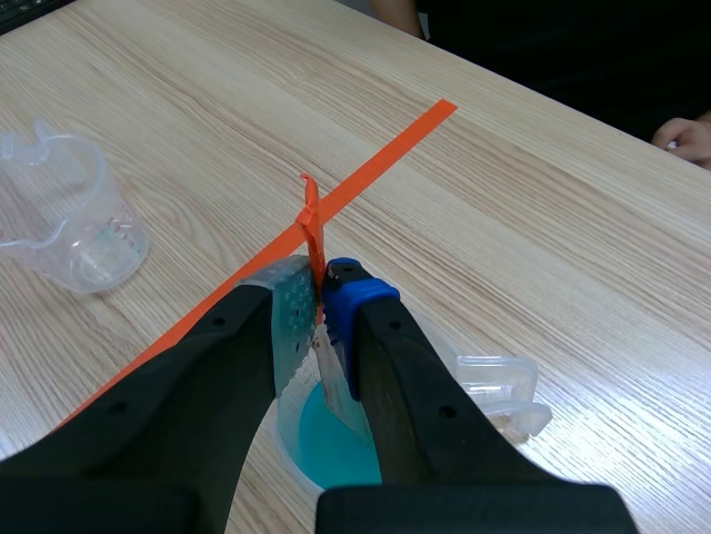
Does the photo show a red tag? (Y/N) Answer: Y
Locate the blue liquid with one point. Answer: (324, 444)
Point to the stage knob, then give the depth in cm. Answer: The camera can't see the stage knob from here.
